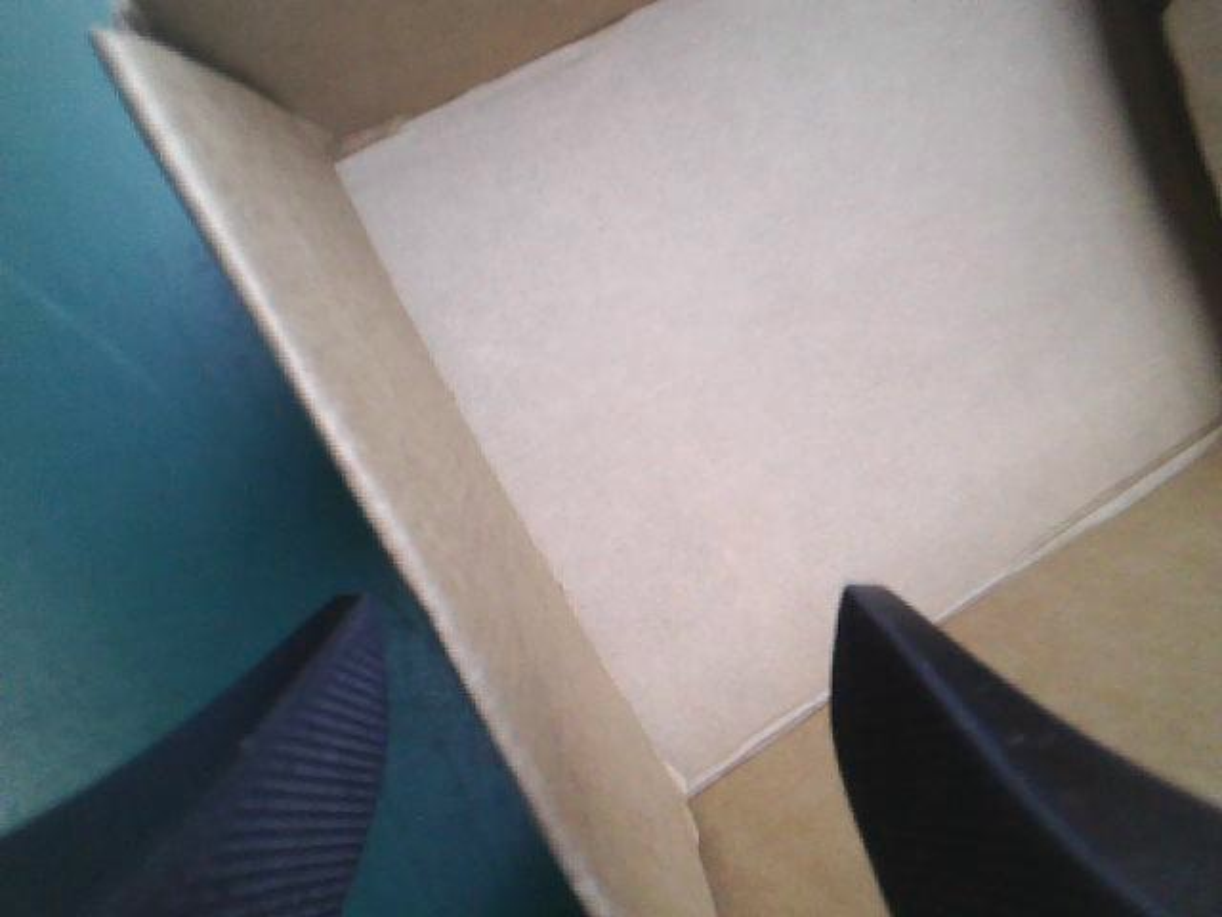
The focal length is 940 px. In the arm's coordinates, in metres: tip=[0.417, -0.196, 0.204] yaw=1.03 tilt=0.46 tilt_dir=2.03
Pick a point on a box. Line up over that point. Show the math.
Box: at (680, 316)
Where the gripper would land: (491, 552)
Offset right in the picture ≈ 0.049 m
Offset up in the picture ≈ 0.057 m
Picture right, in the arm's axes = (cos(yaw), sin(yaw)) = (cos(1.03), sin(1.03)) = (0.515, 0.857)
Picture up, in the arm's axes = (-sin(yaw), cos(yaw)) = (-0.857, 0.515)
Move = offset right · picture right + offset up · picture up = 0.049 · (0.515, 0.857) + 0.057 · (-0.857, 0.515) = (-0.024, 0.071) m
Target = tip + move = (0.417, -0.196) + (-0.024, 0.071) = (0.393, -0.125) m
Length of the move = √((-0.024)² + 0.071²) = 0.075 m
Lined up to begin with (within 0.02 m)? 0.075 ≥ 0.02, so no
